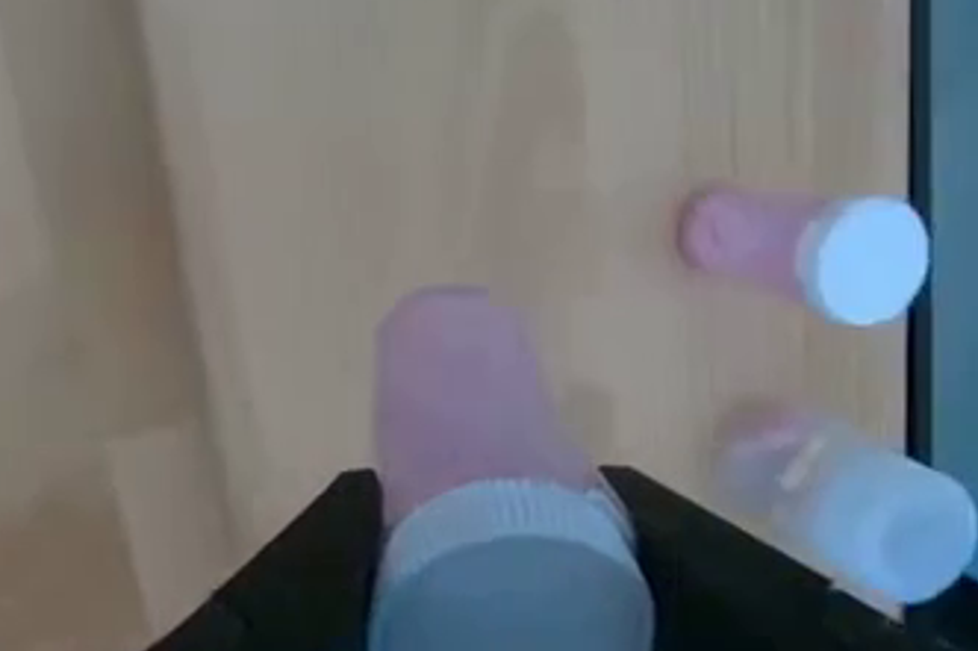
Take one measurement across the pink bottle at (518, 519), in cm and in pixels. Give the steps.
Real size ~ 2.2 cm
Opposite edges: (387, 519), (623, 519)
Apparent size = 623 - 387 = 236 px
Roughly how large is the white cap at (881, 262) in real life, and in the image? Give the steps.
Real size ~ 2.7 cm
Opposite edges: (796, 262), (929, 262)
Apparent size = 929 - 796 = 133 px
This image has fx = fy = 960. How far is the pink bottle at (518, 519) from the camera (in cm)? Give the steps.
Distance from the camera = focal length * real size / apparent size = 960 * 2.2 / 236 = 8.9 cm
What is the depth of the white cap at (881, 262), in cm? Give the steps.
Distance from the camera = focal length * real size / apparent size = 960 * 2.7 / 133 = 19.5 cm
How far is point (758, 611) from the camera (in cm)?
7.2
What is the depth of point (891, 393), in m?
0.274
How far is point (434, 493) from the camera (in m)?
0.090
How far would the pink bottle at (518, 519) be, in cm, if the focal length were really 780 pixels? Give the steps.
Distance from the camera = focal length * real size / apparent size = 780 * 2.2 / 236 = 7.3 cm
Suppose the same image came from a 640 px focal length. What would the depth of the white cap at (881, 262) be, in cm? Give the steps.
Distance from the camera = focal length * real size / apparent size = 640 * 2.7 / 133 = 13.0 cm
